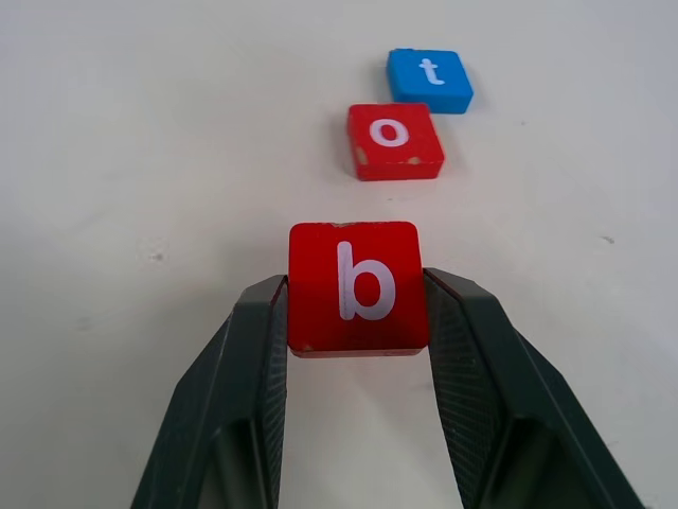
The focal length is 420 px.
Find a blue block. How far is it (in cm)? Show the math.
Pixel: (429, 76)
Opposite edges: (389, 79), (470, 83)
Span in the image = √((470 - 389)² + (83 - 79)²) = 81 px
Physical span ≈ 3.3 cm
Depth = focal length × physical span / span in the image = 420 × 3.3 / 81 = 17.1 cm
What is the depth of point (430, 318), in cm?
9.4
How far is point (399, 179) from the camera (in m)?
0.155
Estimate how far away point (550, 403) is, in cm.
6.0
